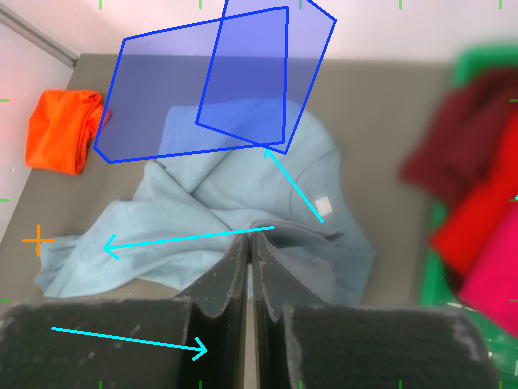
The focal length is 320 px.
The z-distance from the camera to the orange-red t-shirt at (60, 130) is 70.1 centimetres.
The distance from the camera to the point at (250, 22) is 49.2 centimetres.
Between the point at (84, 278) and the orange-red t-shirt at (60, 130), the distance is 34.0 centimetres.
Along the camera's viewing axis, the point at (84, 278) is 59.5 centimetres out.
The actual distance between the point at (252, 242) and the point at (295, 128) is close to 39.4 centimetres.
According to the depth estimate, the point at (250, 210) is 47.8 centimetres from the camera.
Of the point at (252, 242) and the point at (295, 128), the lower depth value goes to the point at (252, 242).
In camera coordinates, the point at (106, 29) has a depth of 66.0 centimetres.
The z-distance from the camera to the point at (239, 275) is 9.4 centimetres.
